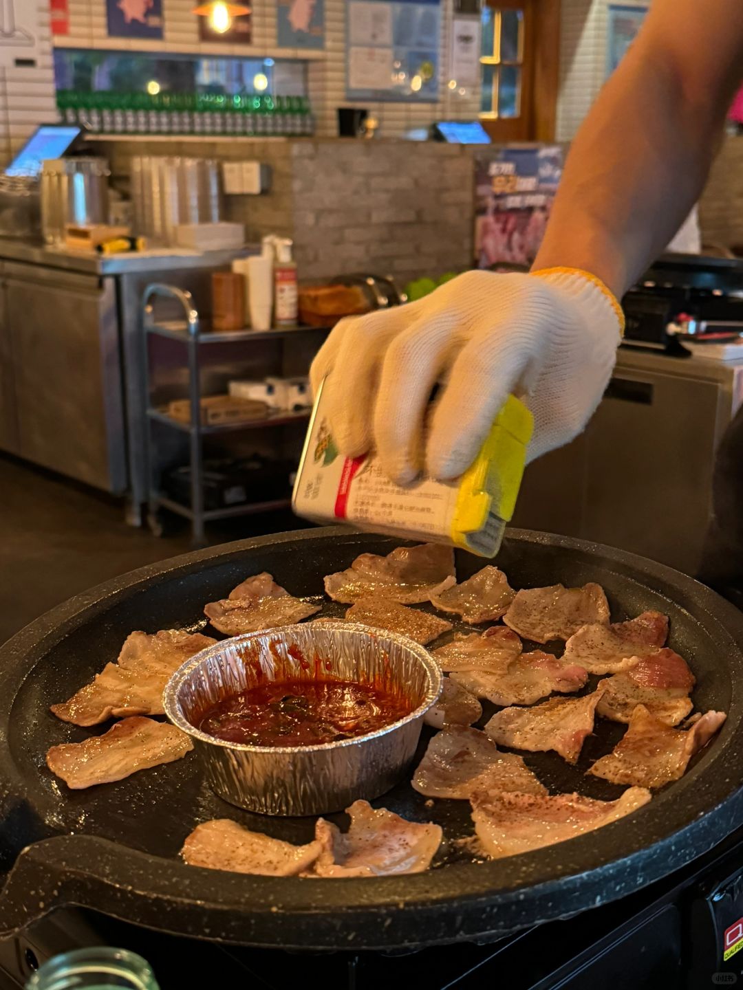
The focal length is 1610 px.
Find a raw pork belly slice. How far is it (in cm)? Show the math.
Location: (542, 817)
Opposite edges: (475, 827), (649, 799)
Span in pixels = √((649 - 475)² + (827 - 799)²) = 176 px
True span ≈ 7.0 cm
Depth = focal length × true span / span in pixels = 1610 × 7.0 / 176 = 64.0 cm
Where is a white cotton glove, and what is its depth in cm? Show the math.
Location: (470, 364)
Opposite edges: (325, 408), (622, 322)
Span in pixels = √((622 - 325)² + (408 - 322)²) = 309 px
True span ≈ 13.3 cm
Depth = focal length × true span / span in pixels = 1610 × 13.3 / 309 = 69.3 cm
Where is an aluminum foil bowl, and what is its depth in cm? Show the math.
Location: (306, 762)
Opposite edges: (175, 724), (437, 697)
Span in pixels = √((437 - 175)² + (724 - 697)²) = 263 px
True span ≈ 11.4 cm
Depth = focal length × true span / span in pixels = 1610 × 11.4 / 263 = 69.8 cm
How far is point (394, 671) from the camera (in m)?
0.741
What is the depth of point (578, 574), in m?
0.863
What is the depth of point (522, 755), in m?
0.709
